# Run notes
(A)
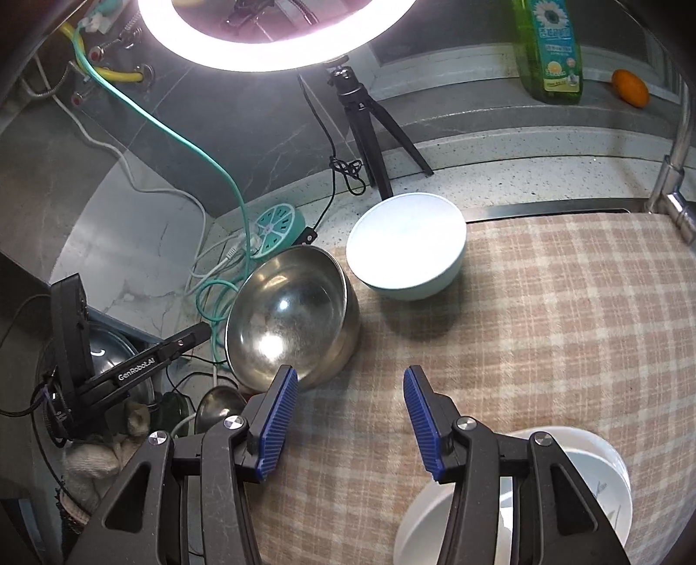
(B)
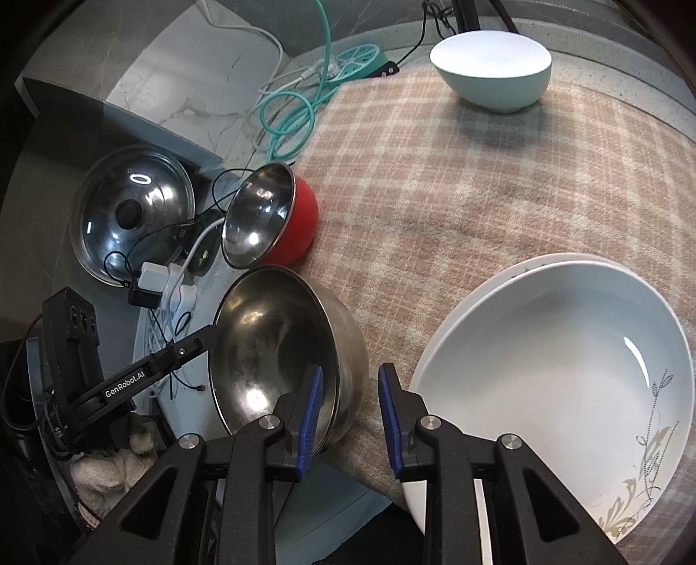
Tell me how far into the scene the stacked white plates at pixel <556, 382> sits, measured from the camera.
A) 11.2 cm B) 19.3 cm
A)
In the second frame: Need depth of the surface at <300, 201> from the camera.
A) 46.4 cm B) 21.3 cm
B)
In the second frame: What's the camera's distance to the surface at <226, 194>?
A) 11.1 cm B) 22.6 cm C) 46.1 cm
C)
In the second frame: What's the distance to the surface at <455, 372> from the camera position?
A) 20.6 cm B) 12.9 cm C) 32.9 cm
B)
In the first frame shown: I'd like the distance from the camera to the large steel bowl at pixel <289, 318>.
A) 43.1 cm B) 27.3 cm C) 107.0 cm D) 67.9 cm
B)
